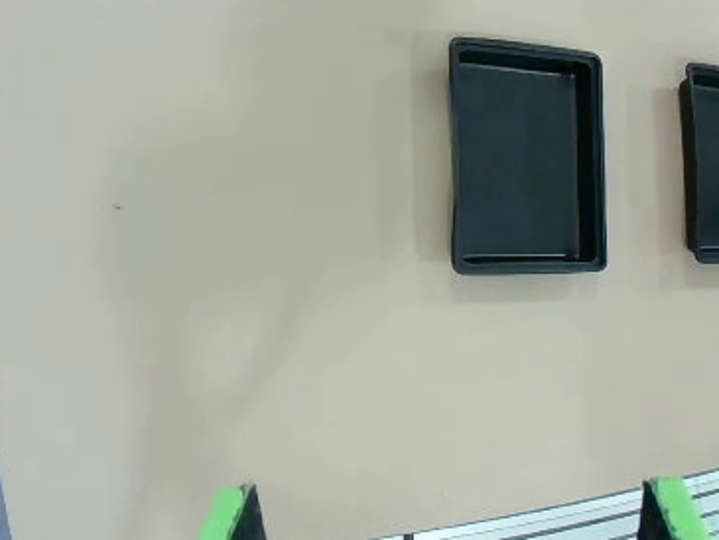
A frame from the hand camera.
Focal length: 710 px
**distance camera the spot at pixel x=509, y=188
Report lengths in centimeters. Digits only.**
58.1

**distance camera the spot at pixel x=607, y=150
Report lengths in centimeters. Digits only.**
60.4

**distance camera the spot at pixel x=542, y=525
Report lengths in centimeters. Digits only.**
73.9

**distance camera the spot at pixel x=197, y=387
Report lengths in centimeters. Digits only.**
52.5

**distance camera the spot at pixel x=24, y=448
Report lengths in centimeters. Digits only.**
49.5

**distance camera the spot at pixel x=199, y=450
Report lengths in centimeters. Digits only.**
52.5

